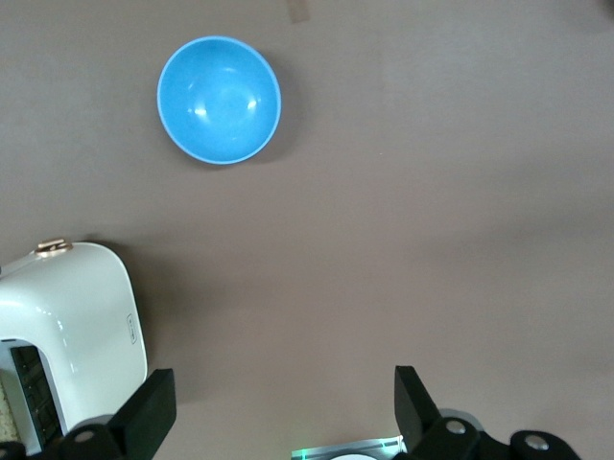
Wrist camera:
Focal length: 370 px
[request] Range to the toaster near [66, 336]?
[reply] 0.349 m.
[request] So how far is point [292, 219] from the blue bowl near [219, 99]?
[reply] 0.176 m.
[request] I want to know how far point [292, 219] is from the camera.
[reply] 0.504 m.
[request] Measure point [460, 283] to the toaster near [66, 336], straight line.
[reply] 0.491 m.
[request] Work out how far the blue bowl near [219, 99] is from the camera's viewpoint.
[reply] 0.445 m.
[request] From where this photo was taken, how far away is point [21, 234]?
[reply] 0.486 m.
